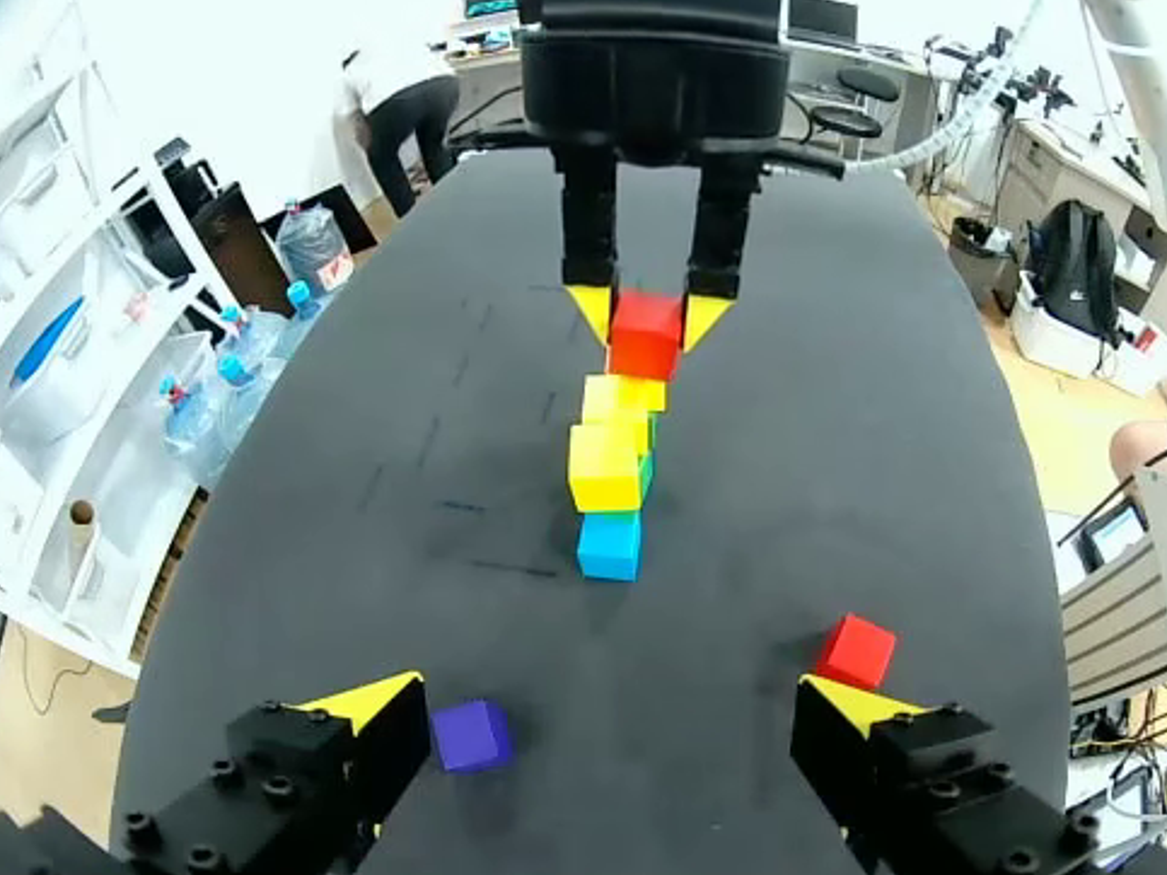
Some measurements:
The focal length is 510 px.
| true width of the yellow cube @ <602, 460> (inches) | 1.2 |
| camera-to-red cube @ <856, 656> distance (inches) | 8.8 |
